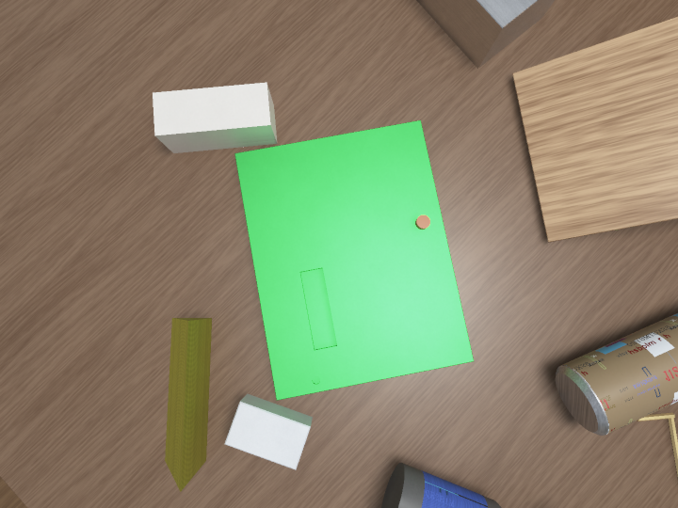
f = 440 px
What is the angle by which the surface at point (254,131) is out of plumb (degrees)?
1°

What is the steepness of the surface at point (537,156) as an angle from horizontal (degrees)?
27°

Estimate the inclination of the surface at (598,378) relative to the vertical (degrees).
52°

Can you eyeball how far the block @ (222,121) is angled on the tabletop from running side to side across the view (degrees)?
6°

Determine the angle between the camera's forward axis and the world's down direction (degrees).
7°

